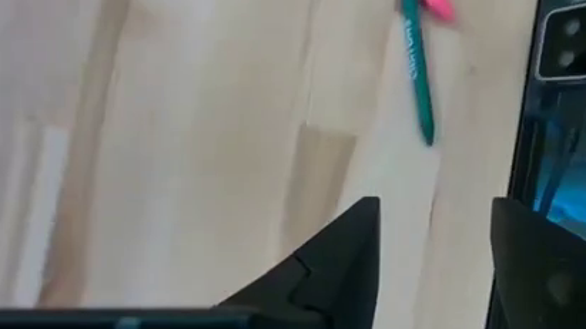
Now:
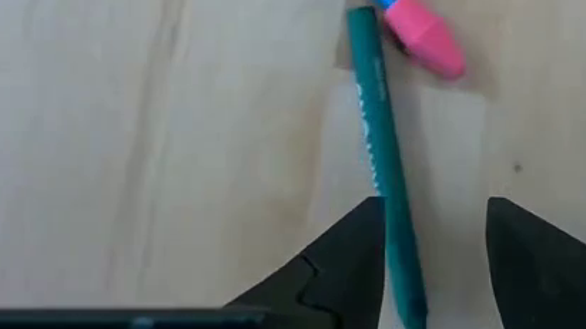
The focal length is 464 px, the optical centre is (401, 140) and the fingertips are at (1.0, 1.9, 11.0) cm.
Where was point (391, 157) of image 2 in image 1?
[420, 58]
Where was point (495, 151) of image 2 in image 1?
[463, 59]
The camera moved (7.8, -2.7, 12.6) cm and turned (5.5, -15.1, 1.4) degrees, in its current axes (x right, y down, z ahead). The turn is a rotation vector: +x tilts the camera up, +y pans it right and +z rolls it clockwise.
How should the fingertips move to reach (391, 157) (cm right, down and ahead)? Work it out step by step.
In image 1: (420, 58)
Lens distortion: small
With the camera's turn undone = (420, 58) rotated by (-5.5, 15.1, -1.4) degrees = (544, 99)
Disparity in x = 544 − 391 = 153 px
Pixels from centre = 544 − 401 = 143 px
Depth = (focal length × move right − pixels from centre × move ahead) / disparity = (464 × 7.8 − 143 × 12.6) / 153 = (3619.2 − 1801.8) / 153 = 1817.4 / 153 = 11.9 cm
Right of the camera = (x − centre x) × depth / focal length = (391 − 401) × 11.9 / 464 = -0.3 cm
Down from the camera = (y − centre y) × depth / focal length = (157 − 140) × 11.9 / 464 = 0.4 cm
From the fingertips = (right, down, depth) − fingertips = (-0.3, 0.4, 11.9) − (1.0, 1.9, 11.0) = (-1.3, -1.5, 0.9) cm
If I closed now, would that point be between the fingertips? maybe
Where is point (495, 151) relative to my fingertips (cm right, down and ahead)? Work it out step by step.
In image 1: (463, 59)
Lens distortion: small
With the camera's turn undone = (463, 59) rotated by (-5.5, 15.1, -1.4) degrees = (592, 97)
Disparity in x = 592 − 495 = 97 px
Pixels from centre = 592 − 401 = 191 px
Depth = (focal length × move right − pixels from centre × move ahead) / disparity = (464 × 7.8 − 191 × 12.6) / 97 = (3619.2 − 2406.6) / 97 = 1212.6 / 97 = 12.5 cm
Right of the camera = (x − centre x) × depth / focal length = (495 − 401) × 12.5 / 464 = 2.5 cm
Down from the camera = (y − centre y) × depth / focal length = (151 − 140) × 12.5 / 464 = 0.3 cm
From the fingertips = (right, down, depth) − fingertips = (2.5, 0.3, 12.5) − (1.0, 1.9, 11.0) = (1.5, -1.6, 1.5) cm
If I closed now, would that point be between the fingertips? no
